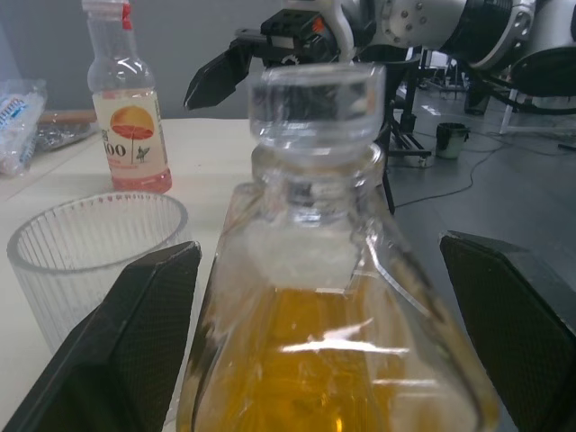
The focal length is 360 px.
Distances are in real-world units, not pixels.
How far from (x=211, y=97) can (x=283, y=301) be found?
19.8 cm

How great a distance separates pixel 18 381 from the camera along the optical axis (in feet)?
0.619

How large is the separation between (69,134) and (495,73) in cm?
54.6

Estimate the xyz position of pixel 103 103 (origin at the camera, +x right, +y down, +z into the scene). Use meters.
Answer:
(-0.179, -0.106, 0.339)

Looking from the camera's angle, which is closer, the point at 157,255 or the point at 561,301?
the point at 561,301

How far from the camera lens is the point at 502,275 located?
72 millimetres

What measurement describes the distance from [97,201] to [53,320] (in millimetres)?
62

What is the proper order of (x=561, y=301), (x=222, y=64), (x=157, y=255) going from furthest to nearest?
(x=222, y=64), (x=157, y=255), (x=561, y=301)

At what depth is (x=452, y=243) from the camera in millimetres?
94

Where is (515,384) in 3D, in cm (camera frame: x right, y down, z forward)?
(4.4, 3.3, 6.9)

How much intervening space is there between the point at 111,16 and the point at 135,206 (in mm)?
234

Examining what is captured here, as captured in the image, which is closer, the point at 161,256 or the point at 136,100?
the point at 161,256

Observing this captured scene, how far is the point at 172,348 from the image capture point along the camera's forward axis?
7.4cm

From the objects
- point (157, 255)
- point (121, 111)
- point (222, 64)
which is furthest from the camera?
point (121, 111)

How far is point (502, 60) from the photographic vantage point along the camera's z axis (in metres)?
0.288

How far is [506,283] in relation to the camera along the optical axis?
71 millimetres

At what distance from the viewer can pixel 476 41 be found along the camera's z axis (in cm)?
28.7

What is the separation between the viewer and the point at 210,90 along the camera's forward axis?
0.260 m

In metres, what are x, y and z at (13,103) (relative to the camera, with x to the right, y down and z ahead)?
(-0.342, -0.138, 0.437)

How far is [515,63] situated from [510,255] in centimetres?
28.0

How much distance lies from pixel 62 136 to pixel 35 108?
80 mm

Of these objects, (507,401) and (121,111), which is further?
(121,111)

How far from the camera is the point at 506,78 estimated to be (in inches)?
11.46
